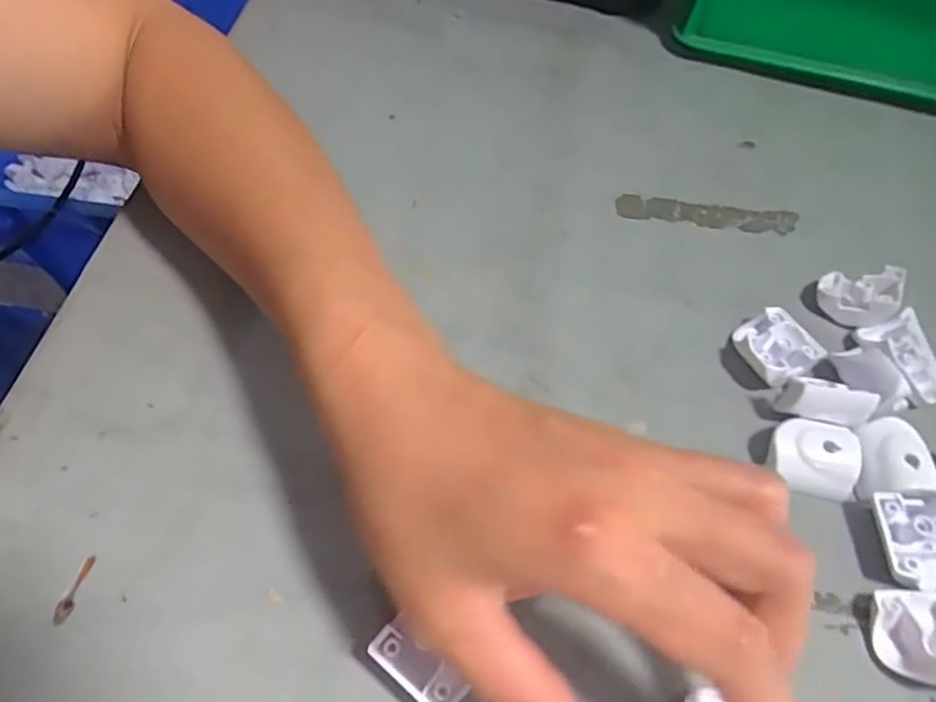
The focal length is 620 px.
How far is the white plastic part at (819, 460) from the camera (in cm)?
23.8
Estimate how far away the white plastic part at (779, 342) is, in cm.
26.6
